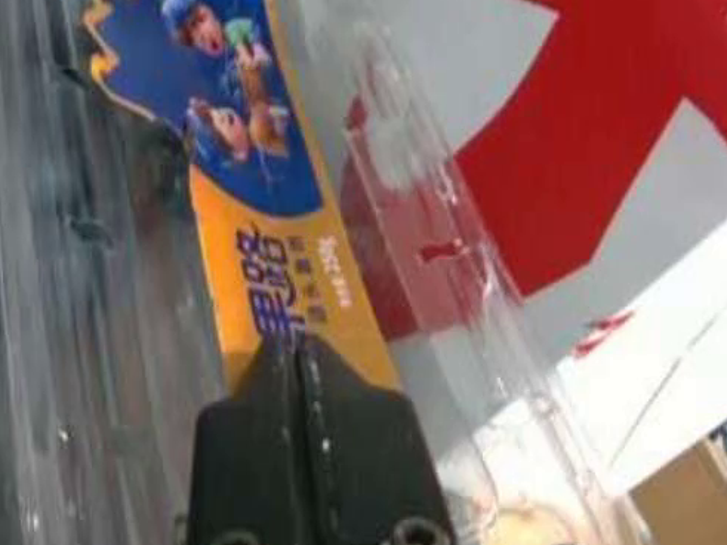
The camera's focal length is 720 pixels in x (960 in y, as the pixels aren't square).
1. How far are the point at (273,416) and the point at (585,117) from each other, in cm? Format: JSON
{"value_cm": 17.2}
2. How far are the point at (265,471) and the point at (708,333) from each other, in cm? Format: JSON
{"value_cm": 23.6}
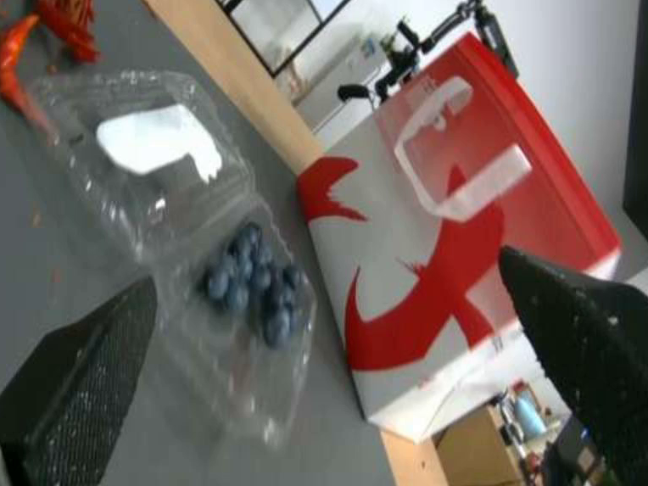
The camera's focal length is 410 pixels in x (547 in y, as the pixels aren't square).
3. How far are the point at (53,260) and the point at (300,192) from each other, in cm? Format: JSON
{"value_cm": 43.2}
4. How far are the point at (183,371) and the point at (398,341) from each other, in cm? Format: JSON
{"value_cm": 28.2}
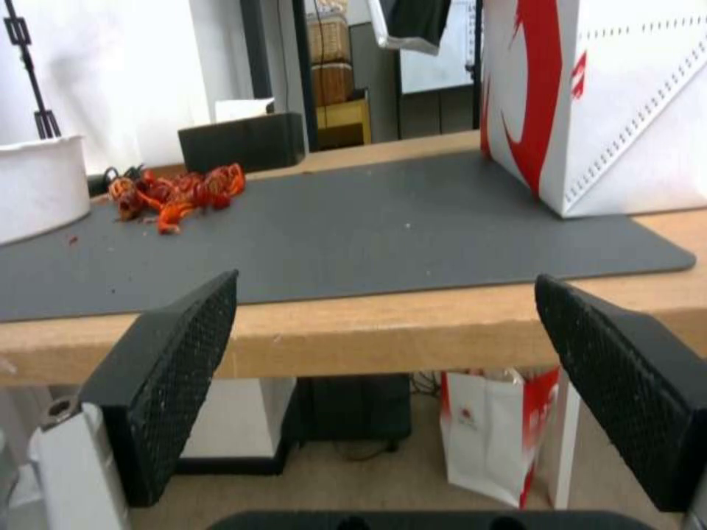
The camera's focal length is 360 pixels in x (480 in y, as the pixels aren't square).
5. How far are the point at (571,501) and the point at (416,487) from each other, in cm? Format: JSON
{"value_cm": 40.5}
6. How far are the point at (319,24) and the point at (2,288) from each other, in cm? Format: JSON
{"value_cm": 221.0}
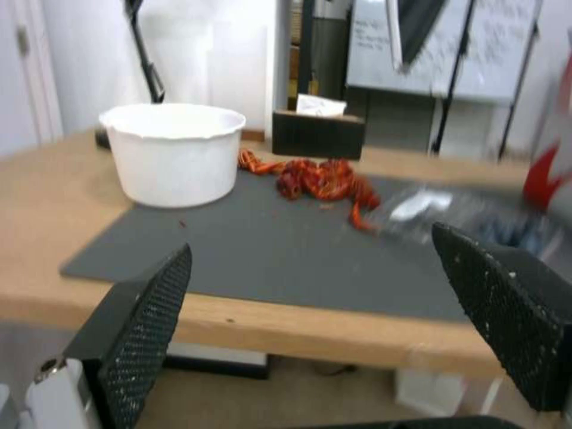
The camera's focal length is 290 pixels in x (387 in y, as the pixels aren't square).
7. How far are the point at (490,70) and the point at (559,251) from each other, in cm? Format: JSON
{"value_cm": 257.2}
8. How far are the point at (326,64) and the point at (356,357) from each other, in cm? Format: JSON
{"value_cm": 264.5}
